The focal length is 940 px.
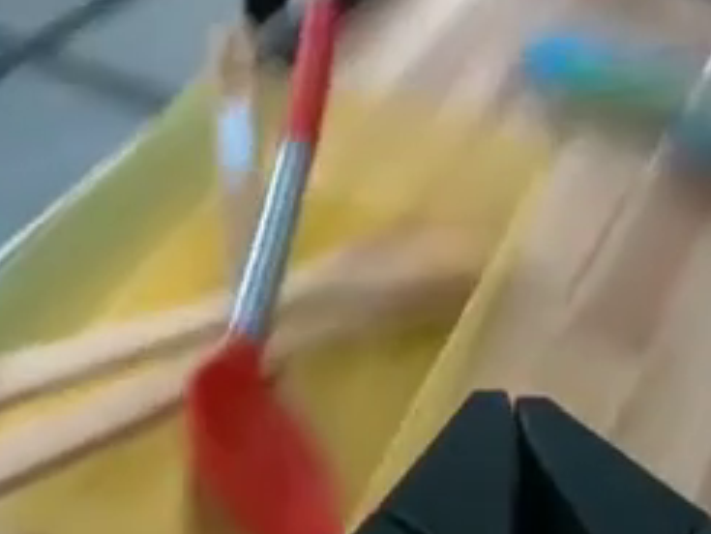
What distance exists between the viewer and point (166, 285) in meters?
0.464

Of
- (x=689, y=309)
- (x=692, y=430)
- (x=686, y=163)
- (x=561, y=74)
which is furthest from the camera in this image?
(x=561, y=74)

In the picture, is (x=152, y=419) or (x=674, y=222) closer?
(x=152, y=419)

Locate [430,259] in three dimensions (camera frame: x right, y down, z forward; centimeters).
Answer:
(3.5, -0.3, 43.3)

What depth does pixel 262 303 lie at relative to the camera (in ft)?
1.269

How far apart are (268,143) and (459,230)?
0.355 feet

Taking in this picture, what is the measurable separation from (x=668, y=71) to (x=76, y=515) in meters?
0.434

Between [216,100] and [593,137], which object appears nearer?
[216,100]

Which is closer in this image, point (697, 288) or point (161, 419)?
point (161, 419)

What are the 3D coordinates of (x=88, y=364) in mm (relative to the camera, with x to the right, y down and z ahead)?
(-101, 37, 363)

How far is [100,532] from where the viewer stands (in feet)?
1.222

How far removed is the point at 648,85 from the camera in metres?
0.575

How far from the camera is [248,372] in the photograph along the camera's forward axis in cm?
34.0

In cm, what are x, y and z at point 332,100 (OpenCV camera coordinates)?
(-1.1, -8.6, 49.4)

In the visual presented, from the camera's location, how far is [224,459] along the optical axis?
1.008ft

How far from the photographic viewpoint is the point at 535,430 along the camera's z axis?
9.3cm

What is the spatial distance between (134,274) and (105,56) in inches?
77.94

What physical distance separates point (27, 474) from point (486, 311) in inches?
8.22

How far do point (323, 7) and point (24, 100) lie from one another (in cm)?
186.7

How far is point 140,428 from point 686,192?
320 millimetres

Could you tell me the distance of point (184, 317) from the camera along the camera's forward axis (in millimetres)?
389

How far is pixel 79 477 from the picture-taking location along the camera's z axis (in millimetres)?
382

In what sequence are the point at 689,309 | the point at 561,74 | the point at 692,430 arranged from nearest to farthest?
the point at 692,430
the point at 689,309
the point at 561,74
